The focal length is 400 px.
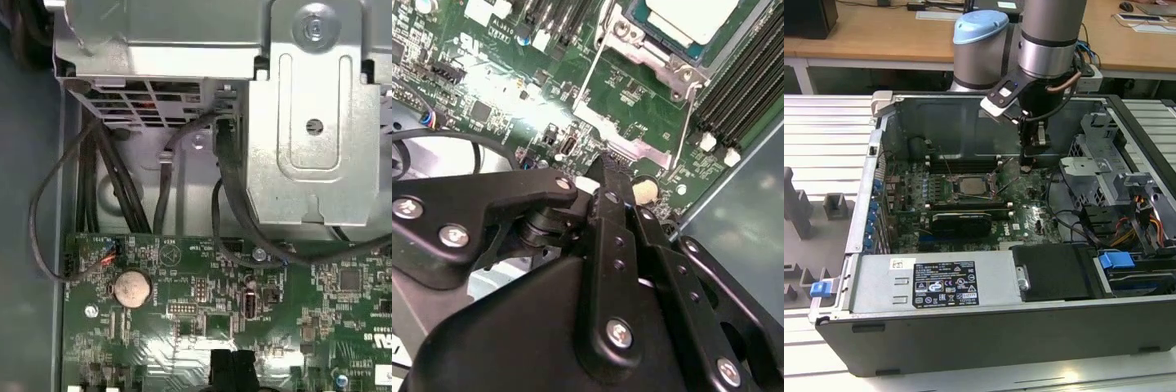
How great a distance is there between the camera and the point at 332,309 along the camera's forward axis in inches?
8.68

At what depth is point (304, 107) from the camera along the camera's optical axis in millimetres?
144

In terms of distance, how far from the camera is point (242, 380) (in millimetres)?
119

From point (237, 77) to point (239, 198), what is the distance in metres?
0.04

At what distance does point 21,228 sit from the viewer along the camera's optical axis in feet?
0.58

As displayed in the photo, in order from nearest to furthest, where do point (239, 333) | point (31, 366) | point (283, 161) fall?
point (283, 161) < point (31, 366) < point (239, 333)

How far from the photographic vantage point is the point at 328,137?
14.4cm

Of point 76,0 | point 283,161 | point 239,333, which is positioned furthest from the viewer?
point 239,333

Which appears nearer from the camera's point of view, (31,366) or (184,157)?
(31,366)

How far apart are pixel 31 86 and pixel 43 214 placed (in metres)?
0.06

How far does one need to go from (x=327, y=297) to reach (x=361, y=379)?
50 mm

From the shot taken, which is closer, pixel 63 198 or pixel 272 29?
pixel 272 29

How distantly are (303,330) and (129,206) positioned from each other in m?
0.12

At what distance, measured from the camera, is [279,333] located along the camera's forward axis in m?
0.22

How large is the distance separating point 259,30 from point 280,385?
7.20 inches

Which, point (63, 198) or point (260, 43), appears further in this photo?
point (63, 198)

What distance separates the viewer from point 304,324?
220mm

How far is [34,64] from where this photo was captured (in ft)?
0.58

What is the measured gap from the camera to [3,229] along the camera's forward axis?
0.522ft

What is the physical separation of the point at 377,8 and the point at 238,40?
0.173 ft

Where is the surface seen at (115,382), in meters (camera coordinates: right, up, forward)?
(-0.045, -0.105, 0.220)

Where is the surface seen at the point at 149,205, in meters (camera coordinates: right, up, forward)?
(-0.028, -0.006, 0.241)

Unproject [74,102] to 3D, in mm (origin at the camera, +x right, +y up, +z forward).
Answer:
(-69, 53, 229)
